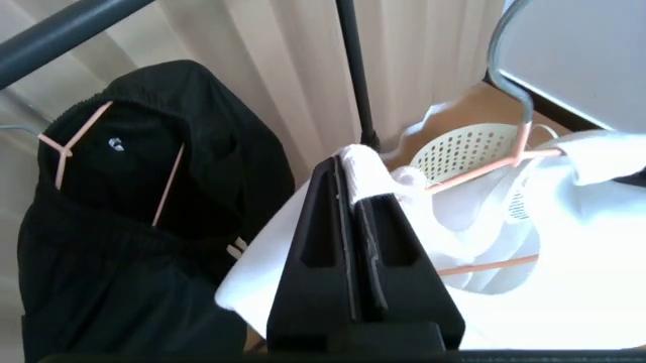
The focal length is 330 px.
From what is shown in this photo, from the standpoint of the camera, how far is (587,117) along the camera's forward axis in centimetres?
128.7

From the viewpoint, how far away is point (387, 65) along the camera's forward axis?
3.565 ft

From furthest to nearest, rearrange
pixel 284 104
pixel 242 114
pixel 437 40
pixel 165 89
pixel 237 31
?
pixel 437 40 → pixel 284 104 → pixel 237 31 → pixel 242 114 → pixel 165 89

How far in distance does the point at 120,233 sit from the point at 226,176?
0.175 m

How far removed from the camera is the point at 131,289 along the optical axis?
13.06 inches

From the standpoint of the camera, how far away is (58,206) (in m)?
0.287

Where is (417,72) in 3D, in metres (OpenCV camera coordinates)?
(0.359, -0.404, 1.225)

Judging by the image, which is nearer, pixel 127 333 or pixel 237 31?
pixel 127 333

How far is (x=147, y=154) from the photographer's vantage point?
43.9cm

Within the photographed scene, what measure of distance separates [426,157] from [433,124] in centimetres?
50.7

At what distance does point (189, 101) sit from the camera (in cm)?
44.1

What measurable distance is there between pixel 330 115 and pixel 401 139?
1.654ft

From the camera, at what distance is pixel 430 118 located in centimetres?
154.7

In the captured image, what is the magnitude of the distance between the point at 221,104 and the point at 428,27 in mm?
865

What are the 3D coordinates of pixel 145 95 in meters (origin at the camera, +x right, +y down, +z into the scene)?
(-0.208, -0.101, 0.388)

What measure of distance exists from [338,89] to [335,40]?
17.8 centimetres

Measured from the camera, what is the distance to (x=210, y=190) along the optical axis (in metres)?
0.436

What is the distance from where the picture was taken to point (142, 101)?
38.0 centimetres

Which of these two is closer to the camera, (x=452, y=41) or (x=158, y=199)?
(x=158, y=199)

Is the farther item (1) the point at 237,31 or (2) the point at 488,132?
(2) the point at 488,132

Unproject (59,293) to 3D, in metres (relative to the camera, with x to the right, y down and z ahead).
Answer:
(-0.227, 0.099, 0.281)

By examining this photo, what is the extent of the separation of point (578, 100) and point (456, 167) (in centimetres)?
54.7

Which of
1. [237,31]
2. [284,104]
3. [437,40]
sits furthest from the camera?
[437,40]
